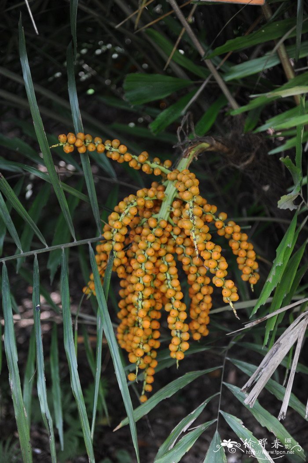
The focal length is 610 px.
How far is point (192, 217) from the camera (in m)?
0.90
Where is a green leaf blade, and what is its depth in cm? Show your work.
Pixel: (74, 359)
Opposite edges: (63, 250), (90, 461)
Apparent size = √((90 - 63)² + (461 - 250)²) = 213 px
Physical size ≈ 33.0 cm
Distance from the camera = focal length × physical size / apparent size = 610 × 33.0 / 213 = 94.5 cm
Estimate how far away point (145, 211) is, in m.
0.99
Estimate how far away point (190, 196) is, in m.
0.91
